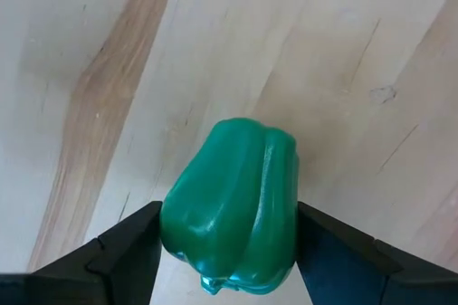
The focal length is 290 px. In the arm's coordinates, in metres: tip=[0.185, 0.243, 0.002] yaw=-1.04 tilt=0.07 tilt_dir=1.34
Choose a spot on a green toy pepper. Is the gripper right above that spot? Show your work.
Green toy pepper: at (232, 207)
Going straight down, the gripper lands at: (232, 216)
Offset right in the image ≈ -0.001 m
Offset up in the image ≈ 0.011 m
Image right, in the arm's axes = (cos(yaw), sin(yaw)) = (cos(-1.04), sin(-1.04)) = (0.506, -0.862)
Image up, in the arm's axes = (-sin(yaw), cos(yaw)) = (0.862, 0.506)
Move = offset right · image right + offset up · image up = -0.001 · (0.506, -0.862) + 0.011 · (0.862, 0.506) = (0.009, 0.006) m
Target = tip + move = (0.185, 0.243) + (0.009, 0.006) = (0.194, 0.249) m
Distance to move = √(0.009² + 0.006²) = 0.011 m
Lined up (within 0.02 m)? 0.011 < 0.02, so yes
